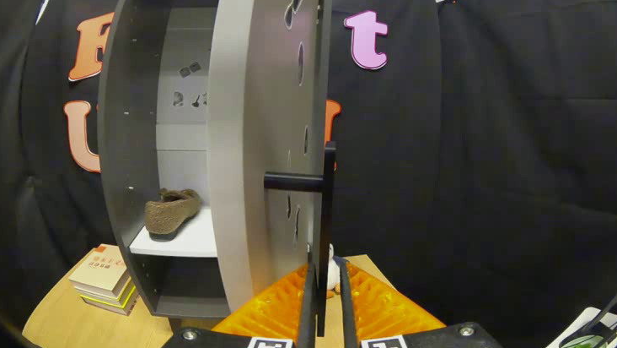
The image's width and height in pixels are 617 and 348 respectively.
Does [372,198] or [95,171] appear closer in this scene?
[95,171]

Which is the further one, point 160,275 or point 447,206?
point 447,206

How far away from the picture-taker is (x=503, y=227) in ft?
2.60

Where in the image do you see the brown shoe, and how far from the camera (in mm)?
[171, 210], 472 mm

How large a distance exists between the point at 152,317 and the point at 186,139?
543mm

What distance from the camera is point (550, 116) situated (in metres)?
0.60

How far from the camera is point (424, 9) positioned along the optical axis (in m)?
0.88

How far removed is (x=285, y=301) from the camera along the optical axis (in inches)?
4.35

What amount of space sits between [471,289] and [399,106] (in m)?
0.91

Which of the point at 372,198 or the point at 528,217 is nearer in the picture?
the point at 528,217

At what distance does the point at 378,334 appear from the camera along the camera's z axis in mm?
81

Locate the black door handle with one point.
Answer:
[328,207]

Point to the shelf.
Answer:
[191,241]

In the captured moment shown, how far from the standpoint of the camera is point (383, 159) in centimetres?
101.4

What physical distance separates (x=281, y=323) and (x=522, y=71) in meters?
1.03

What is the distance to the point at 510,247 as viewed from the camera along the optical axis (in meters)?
0.76

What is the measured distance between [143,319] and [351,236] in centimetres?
83.4

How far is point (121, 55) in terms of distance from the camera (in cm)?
34.4

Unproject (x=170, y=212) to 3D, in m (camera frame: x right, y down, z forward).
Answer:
(-0.256, 0.086, 0.467)

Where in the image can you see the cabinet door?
[259,90]

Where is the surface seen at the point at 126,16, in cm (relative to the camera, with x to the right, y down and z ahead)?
(-30.9, -28.4, 30.7)
